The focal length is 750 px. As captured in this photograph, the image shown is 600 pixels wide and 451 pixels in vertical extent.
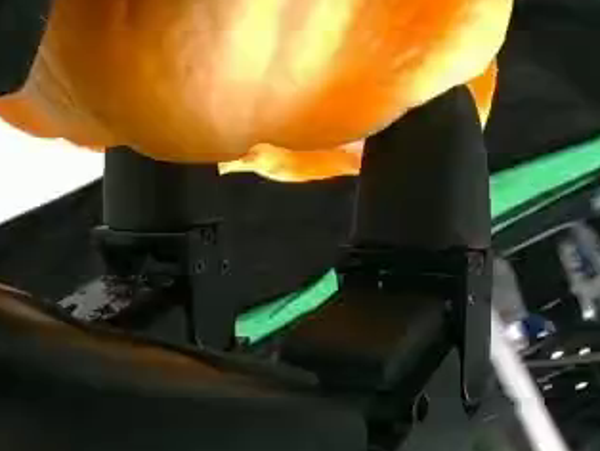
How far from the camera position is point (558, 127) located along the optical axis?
2.747ft

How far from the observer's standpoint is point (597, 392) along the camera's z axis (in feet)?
18.260

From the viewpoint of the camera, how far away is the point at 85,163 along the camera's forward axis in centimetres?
47.7

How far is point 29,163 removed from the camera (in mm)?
440

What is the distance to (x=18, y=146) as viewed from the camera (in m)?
0.414

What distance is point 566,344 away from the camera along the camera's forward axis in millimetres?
5416

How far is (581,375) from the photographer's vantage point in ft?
18.489
